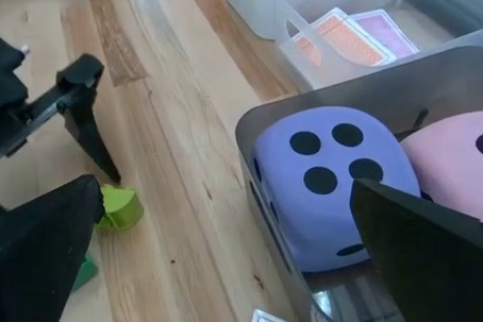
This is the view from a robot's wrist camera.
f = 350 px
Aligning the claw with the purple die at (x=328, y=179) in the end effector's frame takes 6 cm to the right and 3 cm down.
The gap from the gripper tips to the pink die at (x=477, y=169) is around 16 cm.
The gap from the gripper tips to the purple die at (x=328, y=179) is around 10 cm.
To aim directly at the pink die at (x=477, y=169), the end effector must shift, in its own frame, down.
